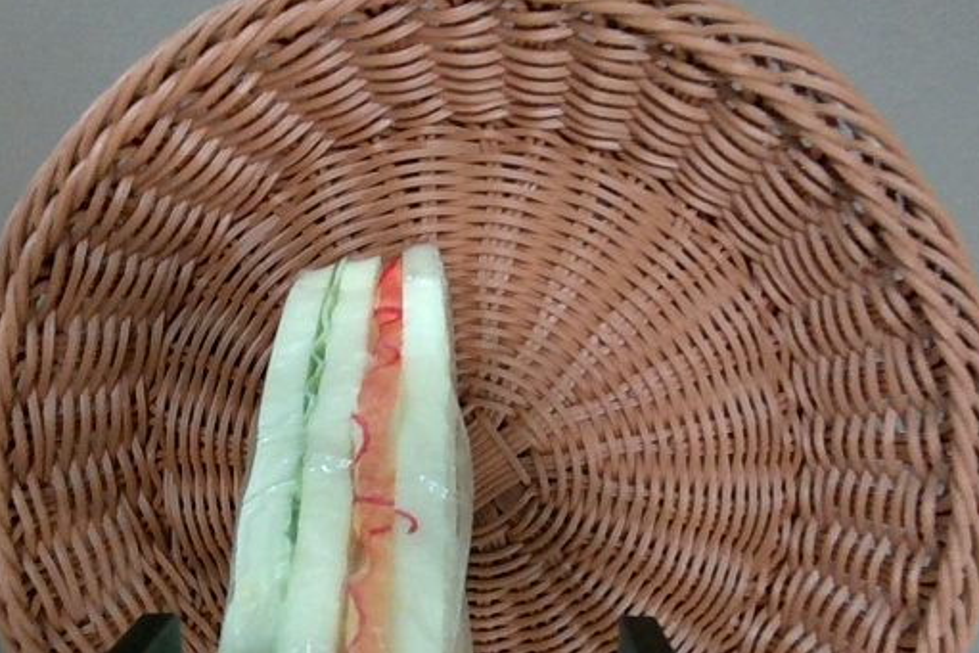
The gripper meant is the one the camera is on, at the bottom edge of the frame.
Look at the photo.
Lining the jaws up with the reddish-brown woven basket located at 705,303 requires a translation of 9.0cm right and 6.7cm up.
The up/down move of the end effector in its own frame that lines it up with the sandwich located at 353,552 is 1.6cm up.
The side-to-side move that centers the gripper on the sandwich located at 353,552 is 1.2cm left.
